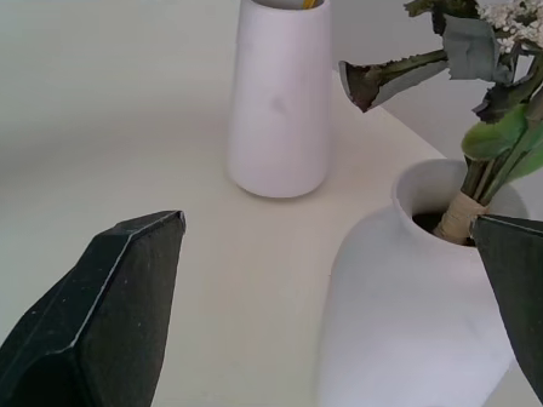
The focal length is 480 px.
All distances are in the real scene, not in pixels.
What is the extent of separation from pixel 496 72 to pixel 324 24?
0.611 ft

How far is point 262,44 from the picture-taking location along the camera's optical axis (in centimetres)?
28.4

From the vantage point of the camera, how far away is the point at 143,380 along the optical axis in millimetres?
79

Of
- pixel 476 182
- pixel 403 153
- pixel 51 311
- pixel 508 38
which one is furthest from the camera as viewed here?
pixel 403 153

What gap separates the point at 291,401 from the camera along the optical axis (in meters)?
0.250

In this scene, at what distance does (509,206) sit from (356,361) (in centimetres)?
8.7

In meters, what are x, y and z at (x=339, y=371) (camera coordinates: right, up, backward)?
(0.030, -0.074, -0.213)

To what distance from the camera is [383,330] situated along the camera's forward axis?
0.181 metres

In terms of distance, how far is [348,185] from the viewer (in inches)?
15.00

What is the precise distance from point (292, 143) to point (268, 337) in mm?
131

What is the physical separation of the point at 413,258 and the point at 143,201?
0.788 ft

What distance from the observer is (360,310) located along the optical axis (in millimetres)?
187

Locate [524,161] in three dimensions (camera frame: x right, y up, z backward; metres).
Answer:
(0.086, 0.014, -0.158)

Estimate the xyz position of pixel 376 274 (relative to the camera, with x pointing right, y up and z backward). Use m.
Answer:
(0.039, -0.026, -0.177)

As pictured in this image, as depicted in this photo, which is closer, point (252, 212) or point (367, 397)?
point (367, 397)

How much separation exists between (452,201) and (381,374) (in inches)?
2.96

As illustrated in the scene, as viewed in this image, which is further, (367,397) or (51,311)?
(367,397)

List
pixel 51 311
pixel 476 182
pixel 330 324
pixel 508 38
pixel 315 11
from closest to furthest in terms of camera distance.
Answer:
pixel 51 311 → pixel 508 38 → pixel 476 182 → pixel 330 324 → pixel 315 11

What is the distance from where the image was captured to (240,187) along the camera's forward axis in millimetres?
363

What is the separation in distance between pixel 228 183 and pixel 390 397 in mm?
218

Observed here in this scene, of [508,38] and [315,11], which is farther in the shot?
[315,11]

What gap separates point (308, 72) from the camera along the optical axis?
11.98 inches

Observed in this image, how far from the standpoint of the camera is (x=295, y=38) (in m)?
0.284
